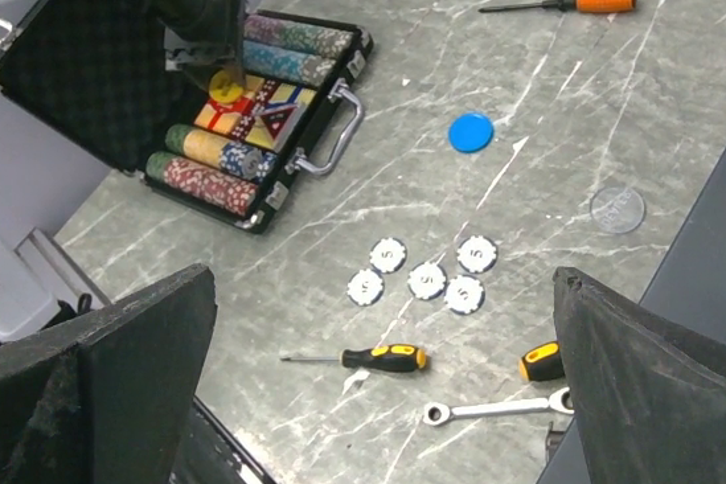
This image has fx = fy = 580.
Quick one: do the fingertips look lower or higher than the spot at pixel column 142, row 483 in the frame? Higher.
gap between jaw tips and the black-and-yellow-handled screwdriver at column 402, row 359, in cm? 40.2 cm.
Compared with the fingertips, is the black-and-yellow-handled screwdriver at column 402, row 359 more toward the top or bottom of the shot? Bottom.
